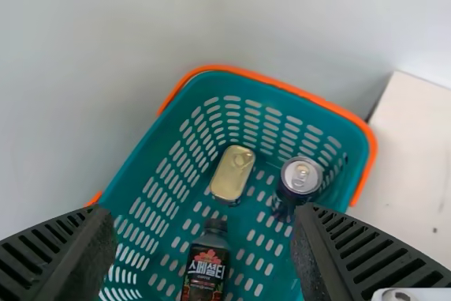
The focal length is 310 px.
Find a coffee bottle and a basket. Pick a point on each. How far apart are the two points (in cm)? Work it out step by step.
Coffee bottle: at (203, 288), depth: about 44.4 cm
Basket: at (303, 107), depth: about 43.3 cm
Difference in the image plane: about 29.5 cm
Depth difference = 44.4 - 43.3 = 1.1 cm
Distance = sqrt(difference in the image plane^2 + depth difference^2) = sqrt(29.5^2 + 1.1^2) = 29.5 cm
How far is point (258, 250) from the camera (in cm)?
52.7
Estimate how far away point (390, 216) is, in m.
0.401
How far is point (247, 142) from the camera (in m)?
0.567
